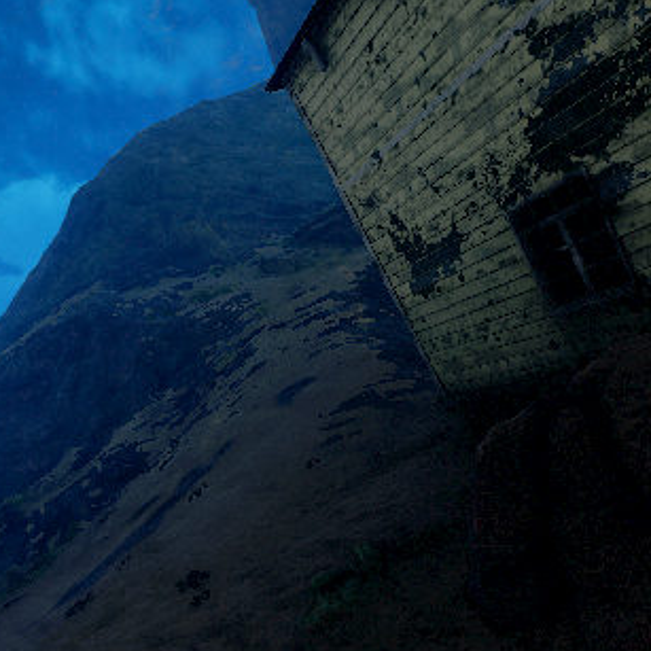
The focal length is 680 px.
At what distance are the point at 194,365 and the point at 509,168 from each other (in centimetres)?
2224

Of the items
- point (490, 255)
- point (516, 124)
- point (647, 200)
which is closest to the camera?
point (647, 200)

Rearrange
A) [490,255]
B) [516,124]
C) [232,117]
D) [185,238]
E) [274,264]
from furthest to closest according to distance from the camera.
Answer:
1. [232,117]
2. [185,238]
3. [274,264]
4. [490,255]
5. [516,124]

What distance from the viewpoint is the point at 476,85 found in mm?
8746

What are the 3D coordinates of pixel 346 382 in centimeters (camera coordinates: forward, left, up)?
(1927, -58, -169)

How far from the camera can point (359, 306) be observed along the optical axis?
25.5m

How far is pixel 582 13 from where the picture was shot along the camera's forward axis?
7.28m

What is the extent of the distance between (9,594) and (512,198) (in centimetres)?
2002

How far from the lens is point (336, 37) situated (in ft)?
34.5

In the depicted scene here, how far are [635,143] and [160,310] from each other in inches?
1194

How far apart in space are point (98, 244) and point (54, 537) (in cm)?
2802

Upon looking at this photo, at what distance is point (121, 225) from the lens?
161 feet

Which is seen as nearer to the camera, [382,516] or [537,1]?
[537,1]

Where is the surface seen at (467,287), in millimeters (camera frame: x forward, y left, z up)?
(10400, -2117, 522)

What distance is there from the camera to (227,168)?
2091 inches

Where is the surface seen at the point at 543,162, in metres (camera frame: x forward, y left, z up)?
(8.35, -2.55, 1.86)

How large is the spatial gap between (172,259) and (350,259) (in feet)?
56.7

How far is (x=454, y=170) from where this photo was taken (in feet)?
31.6

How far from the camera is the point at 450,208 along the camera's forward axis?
32.9 ft

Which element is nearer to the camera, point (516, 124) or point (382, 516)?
point (516, 124)

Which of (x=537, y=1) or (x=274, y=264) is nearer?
(x=537, y=1)

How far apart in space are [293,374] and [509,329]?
12461 mm

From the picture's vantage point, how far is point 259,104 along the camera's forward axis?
6775cm
